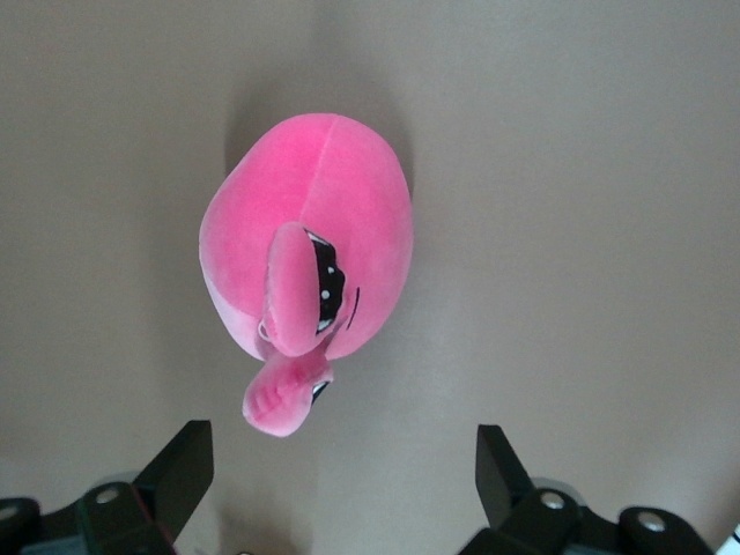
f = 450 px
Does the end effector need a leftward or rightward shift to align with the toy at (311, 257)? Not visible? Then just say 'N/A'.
Looks like left.
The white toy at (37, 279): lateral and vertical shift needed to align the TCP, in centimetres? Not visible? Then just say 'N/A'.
N/A
